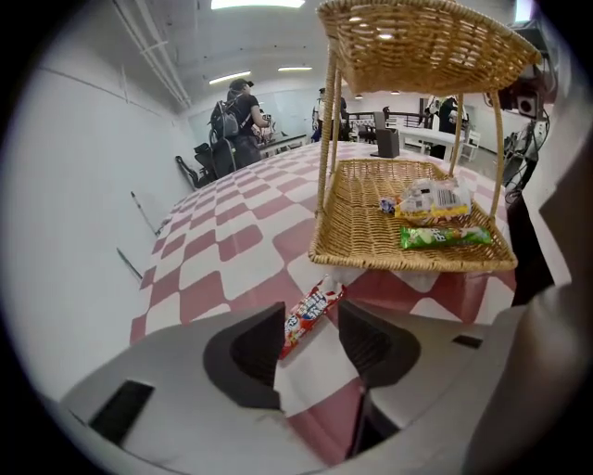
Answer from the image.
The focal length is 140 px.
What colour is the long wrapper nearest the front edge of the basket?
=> Green
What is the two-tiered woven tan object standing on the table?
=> A wicker basket stand
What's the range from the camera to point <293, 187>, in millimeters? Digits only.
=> 356
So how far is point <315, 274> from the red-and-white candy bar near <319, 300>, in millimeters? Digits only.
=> 39
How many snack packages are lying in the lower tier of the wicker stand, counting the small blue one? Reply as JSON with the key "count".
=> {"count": 3}
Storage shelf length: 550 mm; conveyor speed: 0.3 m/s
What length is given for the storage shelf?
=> 550 mm
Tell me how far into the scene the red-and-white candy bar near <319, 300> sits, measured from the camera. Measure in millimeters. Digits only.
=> 127
